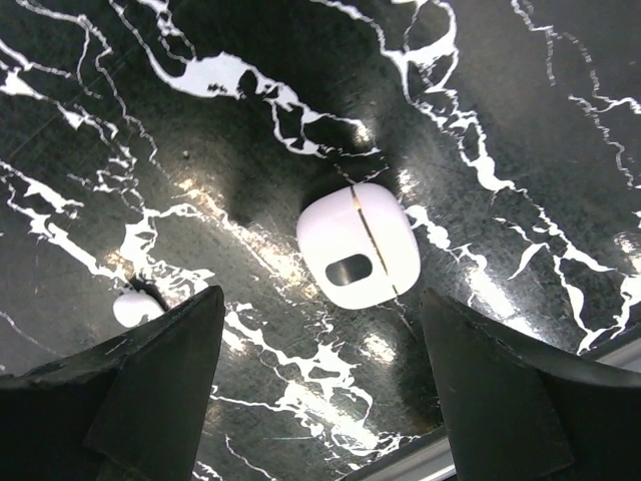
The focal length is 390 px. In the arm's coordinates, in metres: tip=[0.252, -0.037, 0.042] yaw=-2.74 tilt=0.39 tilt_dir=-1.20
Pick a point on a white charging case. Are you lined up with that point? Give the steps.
White charging case: pixel (357, 241)
Where the gripper would land: (319, 278)
Offset right in the picture ≈ 0.015 m
Offset up in the picture ≈ 0.017 m
Picture right, in the arm's axes = (cos(yaw), sin(yaw)) = (cos(-2.74), sin(-2.74)) = (-0.920, -0.391)
Picture up, in the arm's axes = (-sin(yaw), cos(yaw)) = (0.391, -0.920)
Move = offset right × picture right + offset up × picture up = 0.015 × (-0.920, -0.391) + 0.017 × (0.391, -0.920) = (-0.007, -0.022) m
Target = tip + move = (0.252, -0.037) + (-0.007, -0.022) = (0.245, -0.059) m
Distance to move = √((-0.007)² + (-0.022)²) = 0.023 m
Lined up (within 0.02 m)? 0.023 ≥ 0.02, so no
